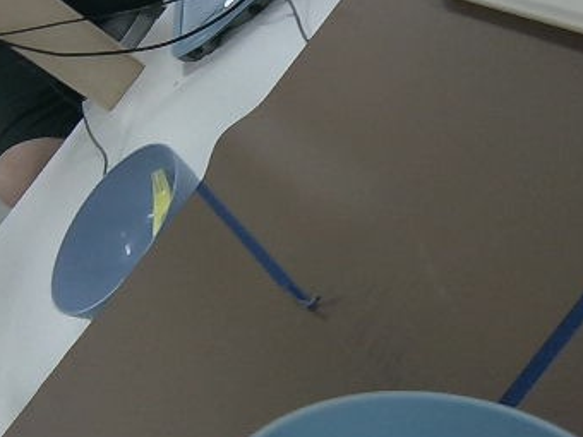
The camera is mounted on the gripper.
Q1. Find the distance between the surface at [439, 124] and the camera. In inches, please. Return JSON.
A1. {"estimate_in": 20.5}

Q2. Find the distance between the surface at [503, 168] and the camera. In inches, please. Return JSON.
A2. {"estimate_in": 18.1}

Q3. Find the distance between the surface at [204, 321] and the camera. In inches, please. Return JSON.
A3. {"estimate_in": 23.6}

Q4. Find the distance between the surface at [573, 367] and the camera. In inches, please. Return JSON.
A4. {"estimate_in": 14.4}

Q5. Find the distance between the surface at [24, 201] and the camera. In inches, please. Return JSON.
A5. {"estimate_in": 52.5}

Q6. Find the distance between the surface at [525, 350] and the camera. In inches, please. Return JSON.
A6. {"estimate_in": 15.3}

